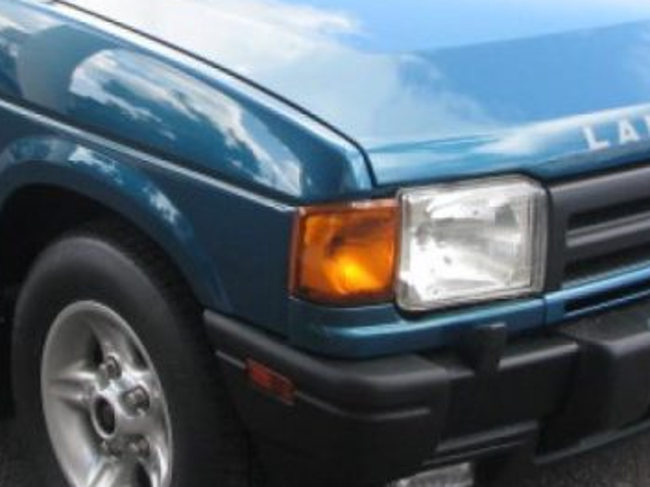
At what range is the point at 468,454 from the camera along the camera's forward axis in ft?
8.32

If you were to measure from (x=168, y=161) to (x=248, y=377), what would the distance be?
1.43 feet

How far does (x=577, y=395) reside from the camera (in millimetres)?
2566

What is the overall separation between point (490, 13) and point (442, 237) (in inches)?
26.0

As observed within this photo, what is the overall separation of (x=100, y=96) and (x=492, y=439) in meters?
1.01

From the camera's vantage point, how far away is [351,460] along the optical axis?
2.41 metres

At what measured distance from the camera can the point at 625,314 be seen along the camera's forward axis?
266 centimetres

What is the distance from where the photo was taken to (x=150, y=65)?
103 inches

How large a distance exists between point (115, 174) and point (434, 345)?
2.36ft

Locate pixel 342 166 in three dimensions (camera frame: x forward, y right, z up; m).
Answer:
(2.34, 0.03, 0.13)

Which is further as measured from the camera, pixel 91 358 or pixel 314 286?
pixel 91 358

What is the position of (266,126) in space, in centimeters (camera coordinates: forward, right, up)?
(241, -10, 21)

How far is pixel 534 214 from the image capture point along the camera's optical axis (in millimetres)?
2486

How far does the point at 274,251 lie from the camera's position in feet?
7.88

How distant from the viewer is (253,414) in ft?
8.30

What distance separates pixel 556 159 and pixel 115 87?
0.87 m

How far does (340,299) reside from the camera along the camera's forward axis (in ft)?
7.83

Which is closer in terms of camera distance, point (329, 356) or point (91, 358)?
point (329, 356)

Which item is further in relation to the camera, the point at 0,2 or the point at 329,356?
the point at 0,2

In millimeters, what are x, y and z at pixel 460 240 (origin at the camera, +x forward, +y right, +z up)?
(2458, 244, 6)

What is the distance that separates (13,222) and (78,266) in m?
0.35
